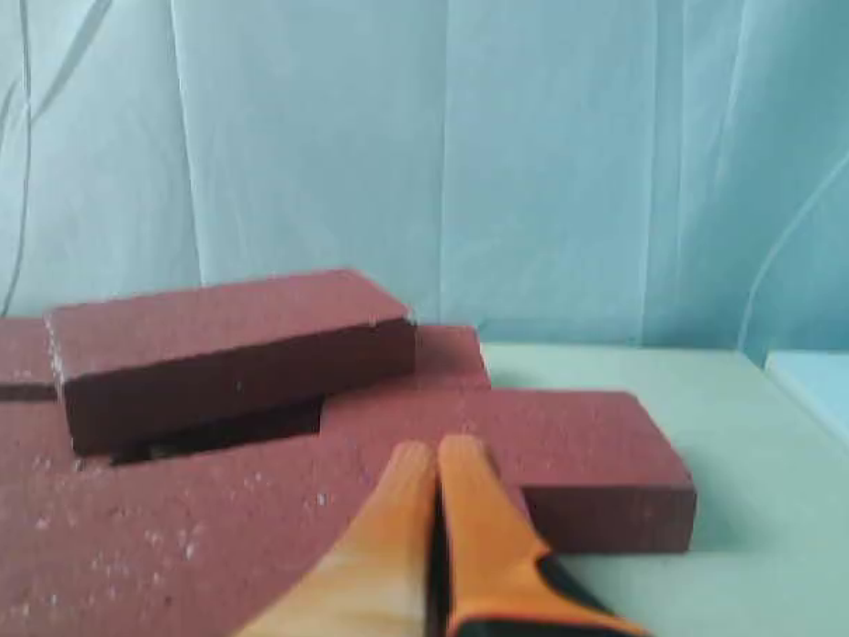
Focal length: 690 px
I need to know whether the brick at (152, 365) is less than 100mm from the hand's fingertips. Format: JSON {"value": false}
